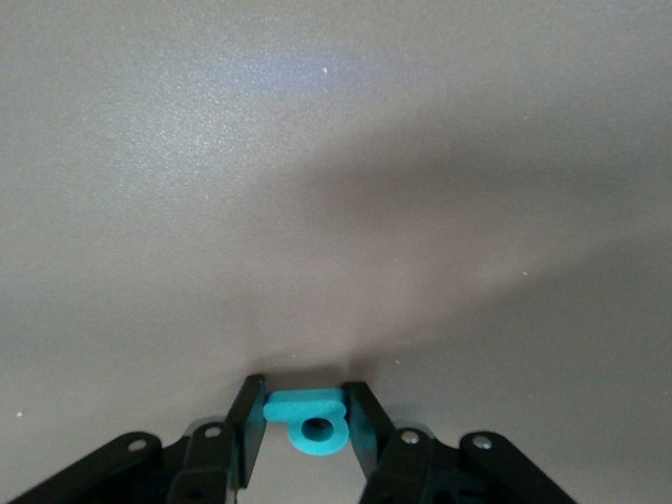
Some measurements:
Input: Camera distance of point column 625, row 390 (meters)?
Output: 0.145 m.
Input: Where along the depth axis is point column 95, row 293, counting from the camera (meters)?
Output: 0.153 m.
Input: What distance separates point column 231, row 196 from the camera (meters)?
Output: 0.138 m.
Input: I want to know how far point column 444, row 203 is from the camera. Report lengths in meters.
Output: 0.133 m.
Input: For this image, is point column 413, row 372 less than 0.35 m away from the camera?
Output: Yes.
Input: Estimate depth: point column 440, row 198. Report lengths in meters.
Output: 0.132 m.
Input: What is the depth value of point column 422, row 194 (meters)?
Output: 0.132 m.
